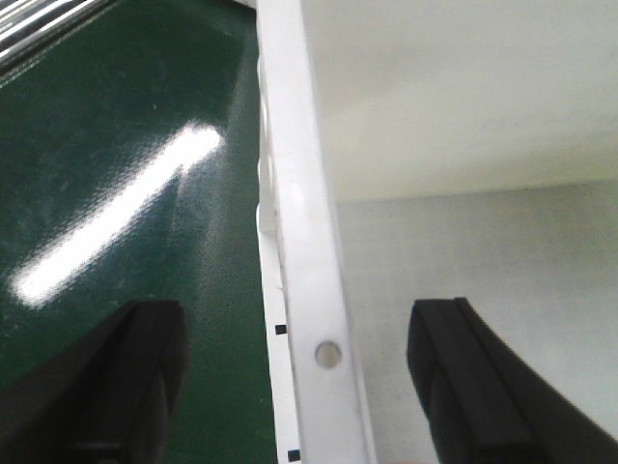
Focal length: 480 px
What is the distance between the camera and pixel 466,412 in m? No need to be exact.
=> 0.08 m.
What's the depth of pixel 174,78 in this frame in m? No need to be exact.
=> 0.43 m.
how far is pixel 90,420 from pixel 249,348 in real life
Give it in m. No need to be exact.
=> 0.27 m.
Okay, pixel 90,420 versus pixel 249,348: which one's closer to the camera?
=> Pixel 90,420.
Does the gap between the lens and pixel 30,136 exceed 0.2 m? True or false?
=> True.
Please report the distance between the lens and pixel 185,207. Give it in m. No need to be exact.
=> 0.38 m.
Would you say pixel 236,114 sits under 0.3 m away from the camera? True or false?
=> False.
